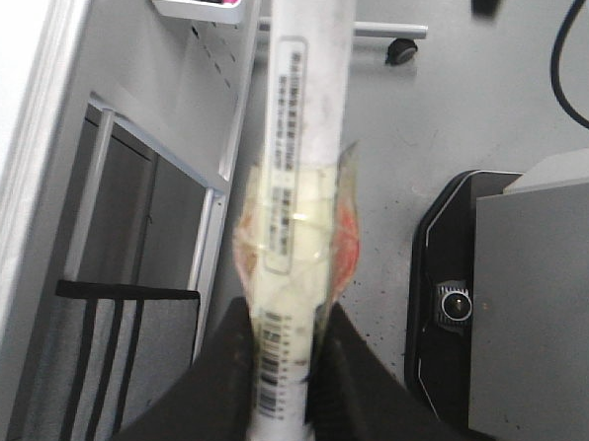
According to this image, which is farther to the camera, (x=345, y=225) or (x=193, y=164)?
(x=193, y=164)

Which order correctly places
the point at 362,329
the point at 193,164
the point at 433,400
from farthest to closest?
the point at 362,329 > the point at 433,400 > the point at 193,164

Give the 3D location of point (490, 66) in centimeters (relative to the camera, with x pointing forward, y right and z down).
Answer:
(105.6, 42.5, -33.4)

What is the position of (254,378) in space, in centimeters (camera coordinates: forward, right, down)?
(9.6, -0.8, 3.1)

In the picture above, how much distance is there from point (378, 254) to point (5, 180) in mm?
839

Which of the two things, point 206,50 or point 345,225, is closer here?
point 345,225

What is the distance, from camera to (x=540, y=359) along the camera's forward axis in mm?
615

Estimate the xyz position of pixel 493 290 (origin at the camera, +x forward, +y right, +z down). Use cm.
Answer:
(75.8, 30.3, 10.6)

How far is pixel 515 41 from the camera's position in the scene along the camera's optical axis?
3.475 feet

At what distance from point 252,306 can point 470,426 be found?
79.3 cm

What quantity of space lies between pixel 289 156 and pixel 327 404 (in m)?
0.046

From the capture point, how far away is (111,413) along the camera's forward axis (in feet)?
1.405

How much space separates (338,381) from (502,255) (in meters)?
0.727

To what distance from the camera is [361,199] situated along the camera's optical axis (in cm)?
104.5

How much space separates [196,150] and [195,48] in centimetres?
11.0

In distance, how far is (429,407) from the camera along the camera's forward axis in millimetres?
875

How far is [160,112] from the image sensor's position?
1.490 feet

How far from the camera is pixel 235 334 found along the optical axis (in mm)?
94

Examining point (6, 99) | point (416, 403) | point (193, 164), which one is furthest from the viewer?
point (193, 164)

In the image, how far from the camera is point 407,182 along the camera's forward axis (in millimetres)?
1041

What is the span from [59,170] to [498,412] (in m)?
0.655

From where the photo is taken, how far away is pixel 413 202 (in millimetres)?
1030

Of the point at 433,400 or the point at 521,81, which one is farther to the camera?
the point at 521,81
